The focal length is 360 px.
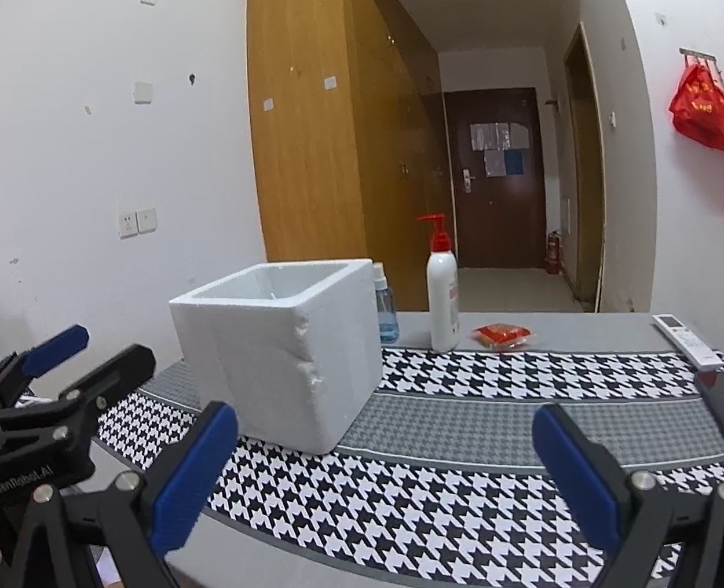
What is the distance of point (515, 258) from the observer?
3749 mm

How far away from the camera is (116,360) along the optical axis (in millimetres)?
129

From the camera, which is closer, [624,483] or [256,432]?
[624,483]

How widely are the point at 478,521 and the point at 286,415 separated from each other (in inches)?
7.90

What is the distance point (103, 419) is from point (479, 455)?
0.519 metres

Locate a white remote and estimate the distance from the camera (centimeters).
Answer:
(685, 340), 36.4 centimeters

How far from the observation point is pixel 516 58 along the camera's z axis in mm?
3028

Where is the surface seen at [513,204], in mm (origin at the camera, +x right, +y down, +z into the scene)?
(1656, -1005, 3578)

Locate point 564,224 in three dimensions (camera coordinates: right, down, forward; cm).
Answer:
(204.1, -71.8, 313.9)

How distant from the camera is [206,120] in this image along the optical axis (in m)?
1.396

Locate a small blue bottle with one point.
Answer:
(387, 313)

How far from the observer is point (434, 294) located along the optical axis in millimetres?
495

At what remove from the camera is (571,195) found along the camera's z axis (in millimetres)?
2683

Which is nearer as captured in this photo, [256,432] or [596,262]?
[256,432]

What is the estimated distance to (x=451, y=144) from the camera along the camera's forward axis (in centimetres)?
364.8

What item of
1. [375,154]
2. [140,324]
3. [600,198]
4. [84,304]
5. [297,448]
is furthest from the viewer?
[600,198]

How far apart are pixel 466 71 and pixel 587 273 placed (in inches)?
101.68

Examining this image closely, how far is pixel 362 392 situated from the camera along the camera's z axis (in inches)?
15.85

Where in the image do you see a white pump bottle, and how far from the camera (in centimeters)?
(443, 302), 49.4 centimeters

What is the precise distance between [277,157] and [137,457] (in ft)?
5.328
